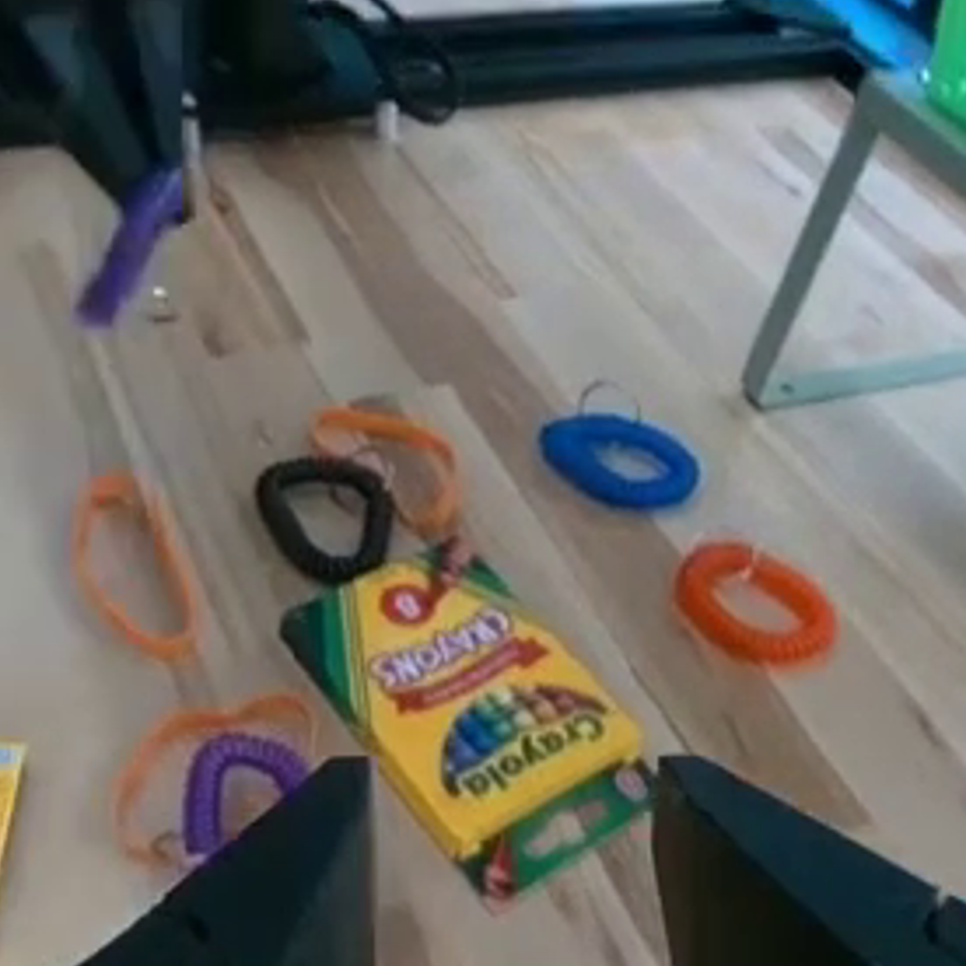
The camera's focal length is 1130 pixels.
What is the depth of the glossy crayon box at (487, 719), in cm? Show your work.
Physical span: about 11.1 cm
Opposite edges: (376, 573), (585, 849)
Span in the image = sqrt((585 - 376)^2 + (849 - 573)^2) = 346 px
Distance = focal length * physical span / span in the image = 1130 * 11.1 / 346 = 36.3 cm
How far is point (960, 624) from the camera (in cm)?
40.5
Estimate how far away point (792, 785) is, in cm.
35.1
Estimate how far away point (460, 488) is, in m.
0.42
